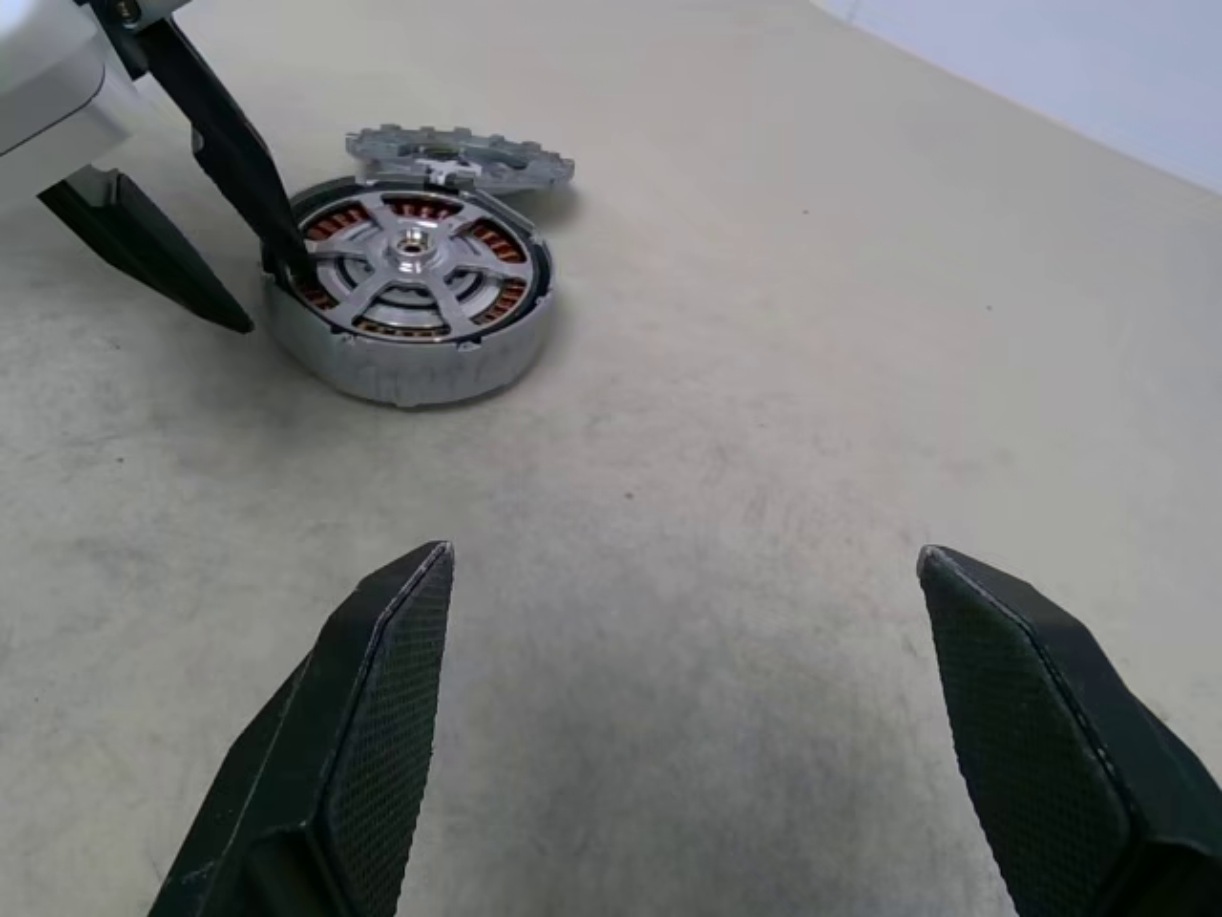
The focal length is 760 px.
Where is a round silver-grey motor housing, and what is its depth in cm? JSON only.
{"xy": [422, 304], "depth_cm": 22.6}
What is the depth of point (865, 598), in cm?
20.6
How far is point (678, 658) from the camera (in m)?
0.18
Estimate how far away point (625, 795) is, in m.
0.16
